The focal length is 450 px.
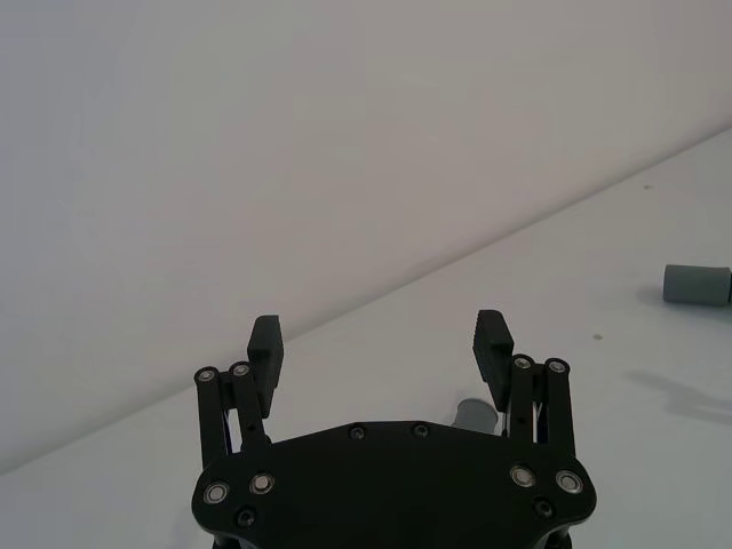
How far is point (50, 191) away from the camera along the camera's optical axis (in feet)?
0.88

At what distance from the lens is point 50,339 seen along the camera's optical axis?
0.30 meters

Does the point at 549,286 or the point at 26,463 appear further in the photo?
the point at 549,286

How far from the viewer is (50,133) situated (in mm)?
258

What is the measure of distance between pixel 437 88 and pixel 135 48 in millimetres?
241

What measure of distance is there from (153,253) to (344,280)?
168 millimetres

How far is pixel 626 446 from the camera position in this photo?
0.26m

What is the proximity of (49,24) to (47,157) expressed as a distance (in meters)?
0.07

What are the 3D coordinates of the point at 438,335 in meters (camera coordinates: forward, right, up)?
(0.359, 0.059, -0.047)

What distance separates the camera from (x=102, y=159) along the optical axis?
0.28 m

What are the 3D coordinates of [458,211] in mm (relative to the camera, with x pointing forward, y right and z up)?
(464, 96, 67)

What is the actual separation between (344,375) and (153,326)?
0.15 m

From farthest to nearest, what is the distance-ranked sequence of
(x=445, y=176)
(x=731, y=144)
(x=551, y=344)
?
(x=731, y=144) > (x=445, y=176) > (x=551, y=344)

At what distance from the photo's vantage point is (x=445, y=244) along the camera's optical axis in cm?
47.2

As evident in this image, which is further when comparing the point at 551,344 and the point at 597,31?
the point at 597,31

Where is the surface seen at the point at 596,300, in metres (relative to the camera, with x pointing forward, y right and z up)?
(0.378, 0.196, -0.020)

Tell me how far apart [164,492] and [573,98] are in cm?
51.9

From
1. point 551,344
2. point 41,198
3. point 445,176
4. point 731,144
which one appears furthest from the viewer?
point 731,144

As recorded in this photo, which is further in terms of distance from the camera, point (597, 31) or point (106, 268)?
point (597, 31)

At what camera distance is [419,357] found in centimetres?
33.9

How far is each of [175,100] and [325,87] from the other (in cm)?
11.0

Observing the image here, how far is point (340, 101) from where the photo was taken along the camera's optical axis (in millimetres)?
351

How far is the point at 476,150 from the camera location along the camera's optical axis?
44.6 cm
